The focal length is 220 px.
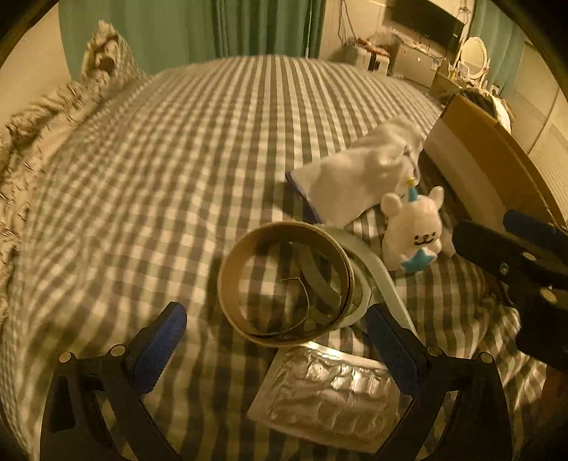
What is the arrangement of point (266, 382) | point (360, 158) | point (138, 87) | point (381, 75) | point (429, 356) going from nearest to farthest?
point (429, 356)
point (266, 382)
point (360, 158)
point (138, 87)
point (381, 75)

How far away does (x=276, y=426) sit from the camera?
0.336 feet

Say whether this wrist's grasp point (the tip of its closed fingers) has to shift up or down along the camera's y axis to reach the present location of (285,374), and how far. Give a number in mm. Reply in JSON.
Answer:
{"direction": "down", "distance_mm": 52}

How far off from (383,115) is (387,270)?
25.0 centimetres

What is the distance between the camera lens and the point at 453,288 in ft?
0.466

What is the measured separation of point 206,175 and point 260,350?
160 mm

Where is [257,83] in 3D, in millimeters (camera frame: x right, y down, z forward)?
(-31, -258, 288)

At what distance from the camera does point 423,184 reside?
20.4 cm

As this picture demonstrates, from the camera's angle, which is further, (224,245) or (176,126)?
(176,126)

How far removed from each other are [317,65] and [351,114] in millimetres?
231

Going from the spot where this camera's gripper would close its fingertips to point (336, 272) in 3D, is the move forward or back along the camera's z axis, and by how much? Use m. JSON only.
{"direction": "forward", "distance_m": 0.028}

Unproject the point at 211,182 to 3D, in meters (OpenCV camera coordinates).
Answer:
(-0.060, -0.055, 0.192)

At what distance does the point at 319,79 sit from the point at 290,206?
0.299 m

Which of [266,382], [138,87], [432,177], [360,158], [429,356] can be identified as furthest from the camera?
[138,87]

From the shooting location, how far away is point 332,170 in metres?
0.163

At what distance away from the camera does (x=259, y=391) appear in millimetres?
115

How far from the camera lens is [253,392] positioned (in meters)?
0.117

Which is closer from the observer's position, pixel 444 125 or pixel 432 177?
pixel 444 125

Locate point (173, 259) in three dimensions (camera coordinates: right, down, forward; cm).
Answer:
(-7.6, 1.3, 14.9)

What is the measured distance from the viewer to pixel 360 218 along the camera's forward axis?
0.604ft

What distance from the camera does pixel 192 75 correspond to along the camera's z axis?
315 mm

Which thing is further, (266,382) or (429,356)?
(266,382)

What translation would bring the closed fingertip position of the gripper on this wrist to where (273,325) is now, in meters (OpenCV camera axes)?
(-0.002, 0.025, 0.015)

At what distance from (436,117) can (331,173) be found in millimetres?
375

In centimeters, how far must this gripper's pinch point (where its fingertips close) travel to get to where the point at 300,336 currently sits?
3.8

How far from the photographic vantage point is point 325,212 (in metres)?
0.173

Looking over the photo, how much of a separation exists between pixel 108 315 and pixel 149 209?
97 mm
